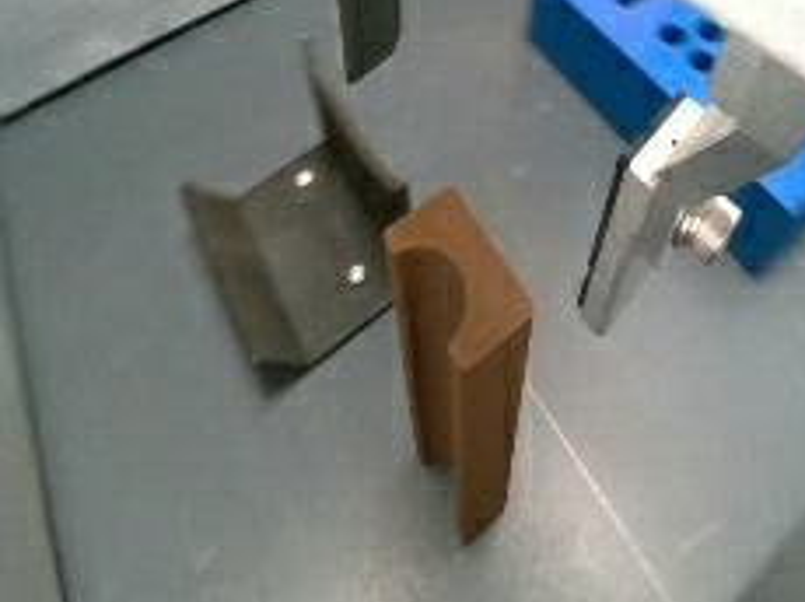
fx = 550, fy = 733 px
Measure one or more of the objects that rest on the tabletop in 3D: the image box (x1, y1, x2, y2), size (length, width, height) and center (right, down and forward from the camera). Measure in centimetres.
1. brown plastic block: [385, 189, 532, 542]; [4.9, 2.9, 15.0]; [2.4, 3.2, 23.6] cm

